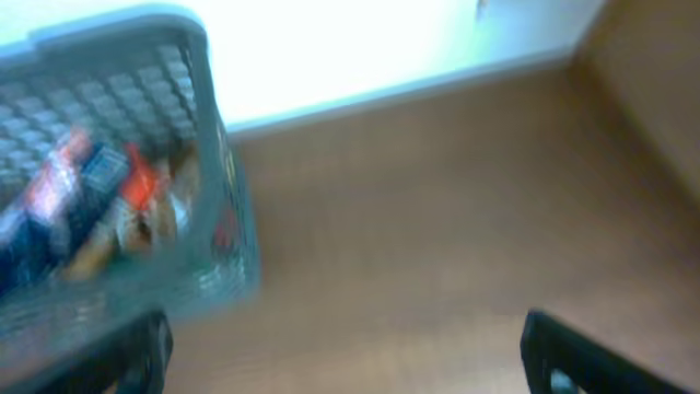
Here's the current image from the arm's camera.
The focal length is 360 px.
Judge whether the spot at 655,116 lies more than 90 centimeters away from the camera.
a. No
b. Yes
a

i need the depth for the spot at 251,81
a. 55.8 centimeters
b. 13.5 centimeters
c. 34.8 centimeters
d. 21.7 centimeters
a

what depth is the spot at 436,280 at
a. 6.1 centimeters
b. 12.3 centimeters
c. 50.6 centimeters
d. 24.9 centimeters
c

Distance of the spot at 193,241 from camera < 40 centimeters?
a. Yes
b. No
a

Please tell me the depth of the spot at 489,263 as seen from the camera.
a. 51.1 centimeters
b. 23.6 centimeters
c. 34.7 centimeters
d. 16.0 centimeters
a

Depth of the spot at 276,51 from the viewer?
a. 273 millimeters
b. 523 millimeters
b

